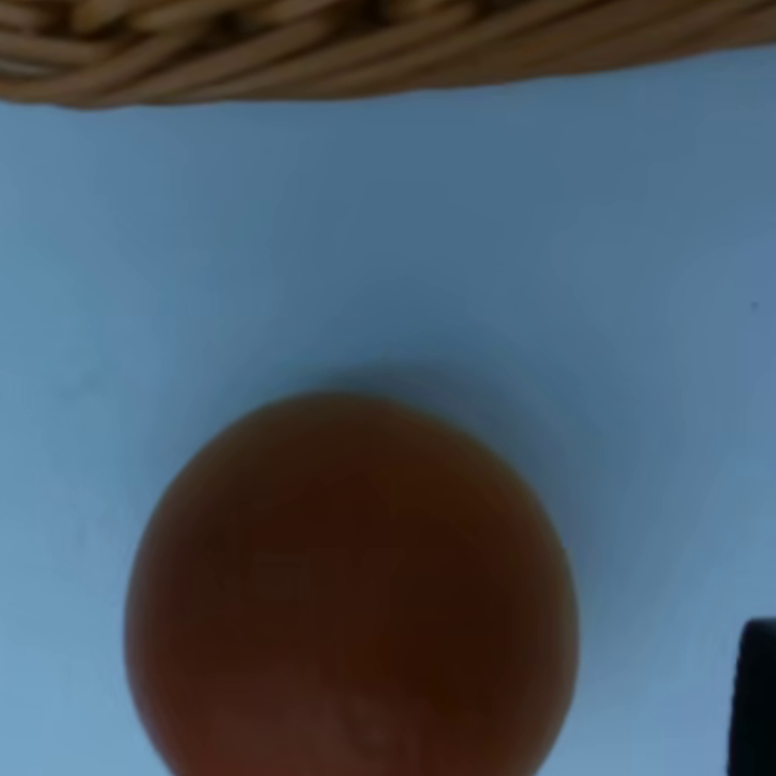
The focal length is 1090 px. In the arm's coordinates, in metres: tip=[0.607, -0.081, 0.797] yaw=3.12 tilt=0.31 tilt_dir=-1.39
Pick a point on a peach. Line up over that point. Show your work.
Peach: pixel (355, 610)
Going straight down, the gripper lands at: (316, 644)
Gap right in the image ≈ 0.005 m
Gap up in the image ≈ 0.004 m
Image right, in the arm's axes = (cos(yaw), sin(yaw)) = (cos(3.12), sin(3.12)) = (-1.000, 0.022)
Image up, in the arm's axes = (-sin(yaw), cos(yaw)) = (-0.022, -1.000)
Move = gap right × image right + gap up × image up = 0.005 × (-1.000, 0.022) + 0.004 × (-0.022, -1.000) = (-0.005, -0.004) m
Target = tip + move = (0.607, -0.081) + (-0.005, -0.004) = (0.602, -0.085) m
Length of the move = √((-0.005)² + (-0.004)²) = 0.006 m
Lined up already (within 0.02 m)? 0.006 < 0.02, so yes
